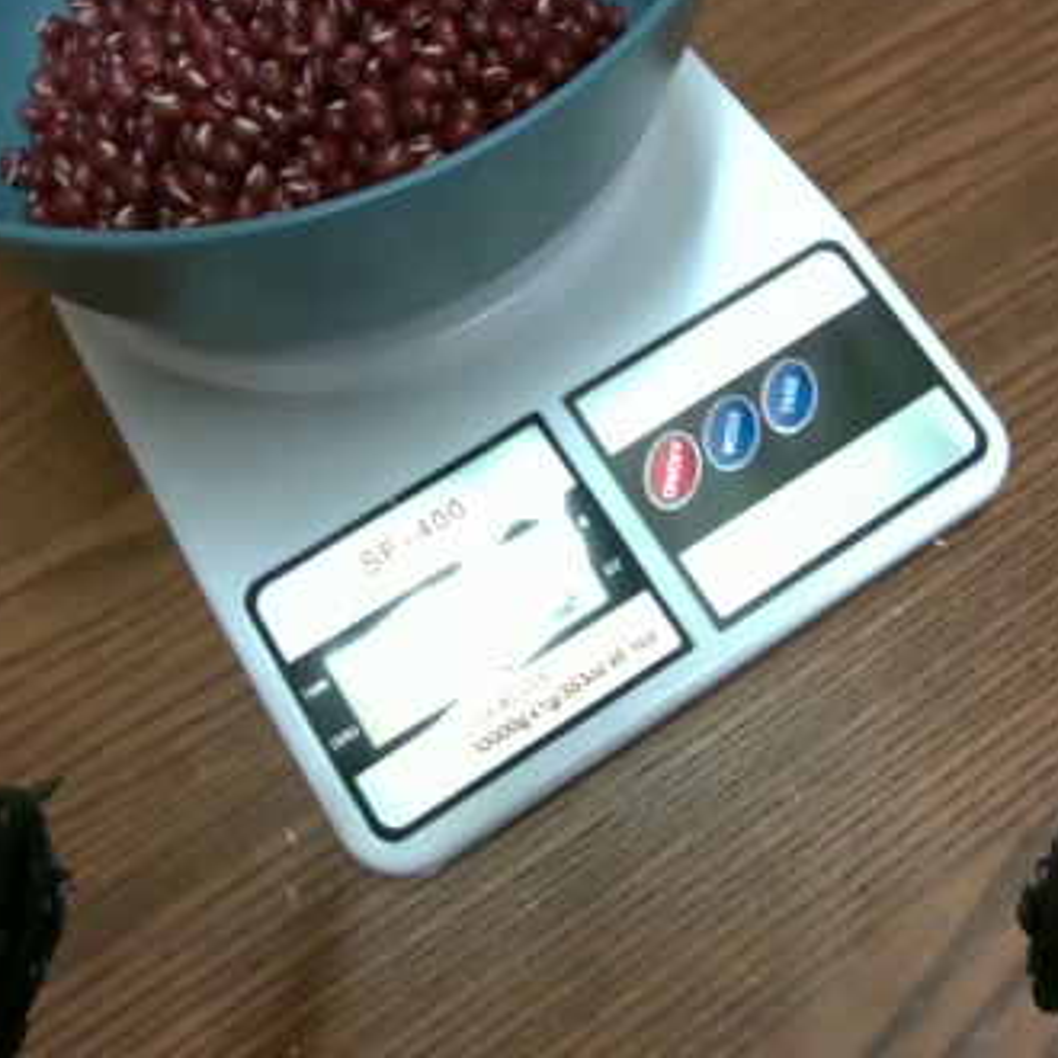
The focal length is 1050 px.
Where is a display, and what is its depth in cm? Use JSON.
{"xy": [469, 620], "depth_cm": 19.8}
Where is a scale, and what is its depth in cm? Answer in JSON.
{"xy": [524, 501], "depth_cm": 20.5}
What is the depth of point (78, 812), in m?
0.206
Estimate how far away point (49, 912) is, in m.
0.096
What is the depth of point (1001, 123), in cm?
25.5
